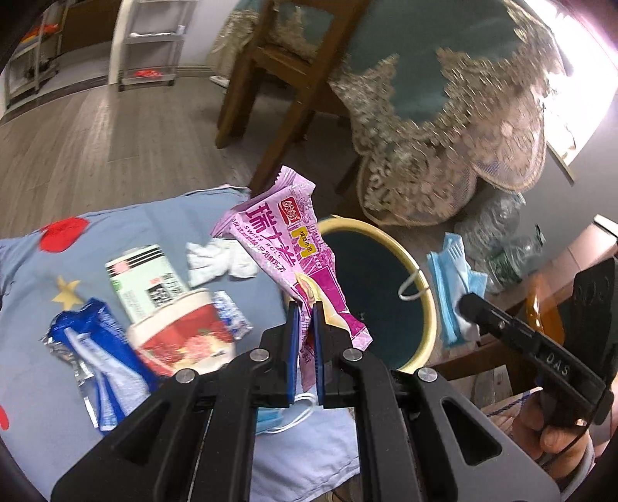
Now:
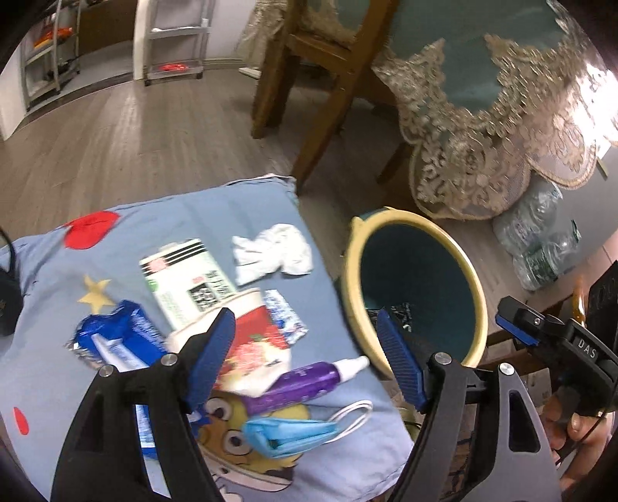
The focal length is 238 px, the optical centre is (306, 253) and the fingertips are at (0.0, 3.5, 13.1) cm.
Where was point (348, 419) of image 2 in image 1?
[294, 411]
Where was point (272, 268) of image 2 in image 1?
[221, 271]
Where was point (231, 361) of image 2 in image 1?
[181, 351]
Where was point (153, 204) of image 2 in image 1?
[119, 211]
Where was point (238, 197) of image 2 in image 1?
[195, 206]
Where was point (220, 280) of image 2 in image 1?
[175, 282]
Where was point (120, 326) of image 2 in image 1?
[88, 322]
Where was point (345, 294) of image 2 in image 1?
[286, 294]
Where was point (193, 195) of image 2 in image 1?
[155, 205]
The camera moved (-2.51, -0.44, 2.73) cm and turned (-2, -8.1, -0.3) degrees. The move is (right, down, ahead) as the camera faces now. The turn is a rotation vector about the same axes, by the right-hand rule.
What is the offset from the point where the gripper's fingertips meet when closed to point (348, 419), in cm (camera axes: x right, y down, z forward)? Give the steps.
In image 1: (294, 411)
Lens distortion: too large to triangulate
Depth ~ 19.4 cm
Right of the camera ~ 4.3 cm
Down from the camera ~ 16.8 cm
From the fingertips = (right, down, depth) - fingertips = (4.3, 16.8, 19.4) - (0.0, 3.5, 13.1) = (4.3, 13.3, 6.3) cm
If I closed now, would that point be between the fingertips? no
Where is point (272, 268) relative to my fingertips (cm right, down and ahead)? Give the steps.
In image 1: (221, 271)
Lens distortion: too large to triangulate
Depth ~ 24.5 cm
Right of the camera = (x - centre x) * depth / focal length = (272 - 306) * 24.5 / 238 = -3.5 cm
Down from the camera = (y - centre y) * depth / focal length = (268 - 253) * 24.5 / 238 = 1.5 cm
From the fingertips = (right, down, depth) - fingertips = (-3.5, 1.5, 24.5) - (0.0, 3.5, 13.1) = (-3.5, -2.0, 11.4) cm
If I closed now, would that point be between the fingertips? no
